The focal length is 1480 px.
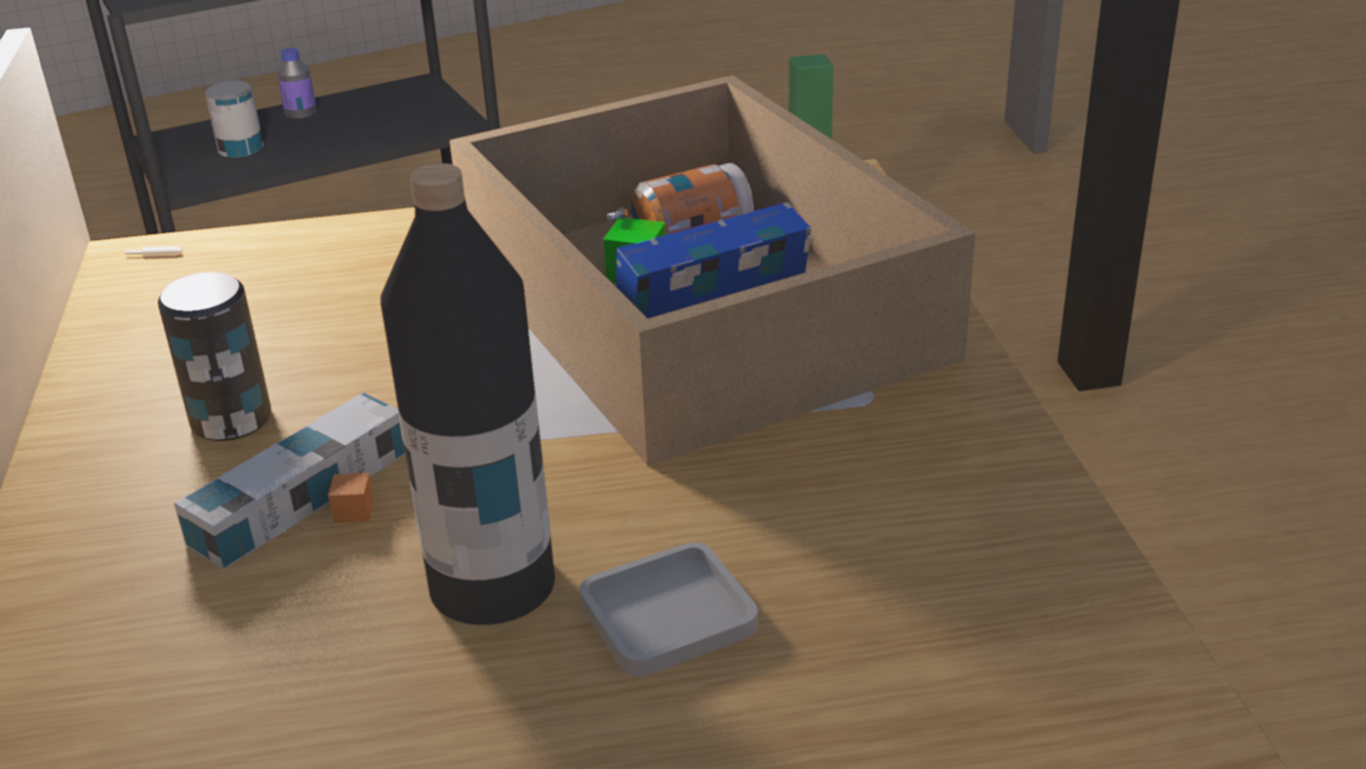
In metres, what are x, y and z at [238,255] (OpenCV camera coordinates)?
(-0.437, -0.127, 1.460)

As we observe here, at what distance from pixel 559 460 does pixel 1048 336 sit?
6.910 ft

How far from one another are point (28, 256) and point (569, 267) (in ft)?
1.630

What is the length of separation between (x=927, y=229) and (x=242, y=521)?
23.09 inches

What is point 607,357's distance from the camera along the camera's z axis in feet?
3.789

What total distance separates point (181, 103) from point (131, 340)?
126.78 inches

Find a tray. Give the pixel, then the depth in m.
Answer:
(667, 608), 1.001 m

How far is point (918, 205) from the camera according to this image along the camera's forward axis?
123.3 centimetres

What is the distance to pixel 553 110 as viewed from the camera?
416.6cm

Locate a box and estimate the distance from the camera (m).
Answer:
[713,260], 1.230 m

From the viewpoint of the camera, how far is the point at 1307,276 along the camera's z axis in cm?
324.2

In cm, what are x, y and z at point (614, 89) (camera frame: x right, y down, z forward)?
(-19.9, -85.2, 428.4)

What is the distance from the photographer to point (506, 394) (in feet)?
2.991

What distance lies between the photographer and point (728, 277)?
1.251 m

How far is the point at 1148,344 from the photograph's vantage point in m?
3.031

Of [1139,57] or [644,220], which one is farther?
[1139,57]

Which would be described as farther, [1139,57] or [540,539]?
[1139,57]

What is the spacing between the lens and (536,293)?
1.273 meters

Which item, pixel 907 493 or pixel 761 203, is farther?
pixel 761 203
